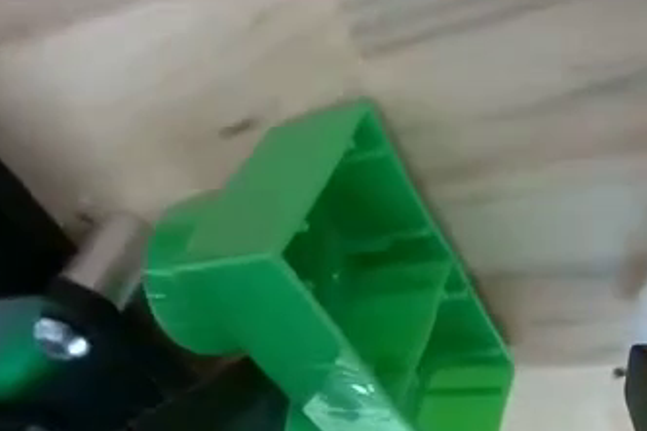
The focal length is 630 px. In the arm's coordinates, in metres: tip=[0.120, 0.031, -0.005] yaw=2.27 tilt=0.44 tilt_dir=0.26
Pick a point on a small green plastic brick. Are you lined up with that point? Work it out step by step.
Small green plastic brick: at (369, 272)
Where the gripper would land: (473, 343)
Error right in the picture ≈ -0.018 m
Error up in the picture ≈ 0.017 m
Picture right, in the arm's axes = (cos(yaw), sin(yaw)) = (cos(2.27), sin(2.27)) = (-0.644, 0.765)
Picture up, in the arm's axes = (-sin(yaw), cos(yaw)) = (-0.765, -0.644)
Move = error right · picture right + error up · picture up = -0.018 · (-0.644, 0.765) + 0.017 · (-0.765, -0.644) = (-0.001, -0.025) m
Goal = tip + move = (0.120, 0.031) + (-0.001, -0.025) = (0.119, 0.006) m
Distance to move = √((-0.001)² + (-0.025)²) = 0.025 m
Lined up (within 0.02 m)? 0.025 ≥ 0.02, so no
